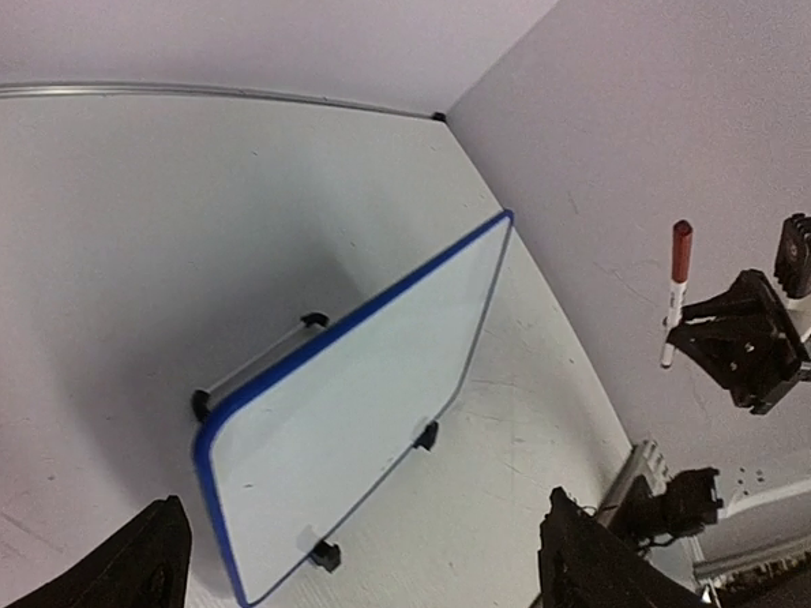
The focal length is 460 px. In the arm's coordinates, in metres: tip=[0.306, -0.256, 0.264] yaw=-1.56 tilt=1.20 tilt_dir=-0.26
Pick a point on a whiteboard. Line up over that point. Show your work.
Whiteboard: at (299, 446)
Spot straight below the gripper: (156, 559)
Offset right in the picture ~ 0.034 m
Offset up in the picture ~ 0.058 m
Picture right, in the arm's axes = (cos(yaw), sin(yaw)) = (cos(-1.56), sin(-1.56)) = (0.011, -1.000)
Picture up, in the arm's axes = (-sin(yaw), cos(yaw)) = (1.000, 0.011)
Move = offset right * picture right + offset up * picture up = 0.034 * (0.011, -1.000) + 0.058 * (1.000, 0.011) = (0.058, -0.033) m
Goal = tip + move = (0.306, -0.256) + (0.058, -0.033) = (0.364, -0.289) m
Length of the move = sqrt(0.058**2 + (-0.033)**2) = 0.067 m
Lined up before moving (within 0.02 m)? 0.067 >= 0.02, so no
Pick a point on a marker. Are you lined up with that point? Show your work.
Marker: at (683, 232)
Spot straight below the gripper: (156, 559)
Offset right in the picture ~ 0.182 m
Offset up in the picture ~ 0.151 m
Picture right, in the arm's axes = (cos(yaw), sin(yaw)) = (cos(-1.56), sin(-1.56)) = (0.011, -1.000)
Picture up, in the arm's axes = (-sin(yaw), cos(yaw)) = (1.000, 0.011)
Move = offset right * picture right + offset up * picture up = 0.182 * (0.011, -1.000) + 0.151 * (1.000, 0.011) = (0.153, -0.180) m
Goal = tip + move = (0.306, -0.256) + (0.153, -0.180) = (0.459, -0.436) m
Length of the move = sqrt(0.153**2 + (-0.180)**2) = 0.236 m
Lined up (within 0.02 m)? 0.236 >= 0.02, so no
